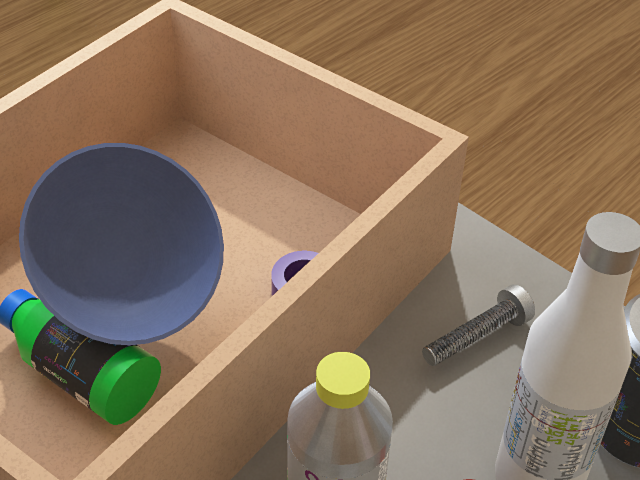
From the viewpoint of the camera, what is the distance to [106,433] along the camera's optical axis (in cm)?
72.7

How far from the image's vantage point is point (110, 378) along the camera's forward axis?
2.291ft

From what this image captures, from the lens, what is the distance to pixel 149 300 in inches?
29.82

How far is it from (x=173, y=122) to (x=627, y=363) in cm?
50.9

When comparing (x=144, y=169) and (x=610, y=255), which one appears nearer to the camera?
(x=610, y=255)

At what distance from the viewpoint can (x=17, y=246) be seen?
851mm

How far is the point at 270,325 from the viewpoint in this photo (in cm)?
64.8

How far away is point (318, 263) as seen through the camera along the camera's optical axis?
684 mm

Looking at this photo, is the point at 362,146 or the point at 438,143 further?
the point at 362,146

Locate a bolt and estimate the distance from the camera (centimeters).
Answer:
(483, 324), 78.1 centimeters

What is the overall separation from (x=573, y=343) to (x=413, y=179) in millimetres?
200

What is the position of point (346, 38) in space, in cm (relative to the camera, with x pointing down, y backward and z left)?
(-46.3, -242.5, -6.1)

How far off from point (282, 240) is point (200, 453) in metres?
0.25

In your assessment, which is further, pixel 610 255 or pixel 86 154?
pixel 86 154

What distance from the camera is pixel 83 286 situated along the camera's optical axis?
744 millimetres

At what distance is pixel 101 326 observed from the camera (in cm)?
72.5

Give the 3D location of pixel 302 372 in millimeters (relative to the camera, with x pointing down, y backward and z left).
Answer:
(91, -724, 12)

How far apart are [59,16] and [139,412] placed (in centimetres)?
189.6
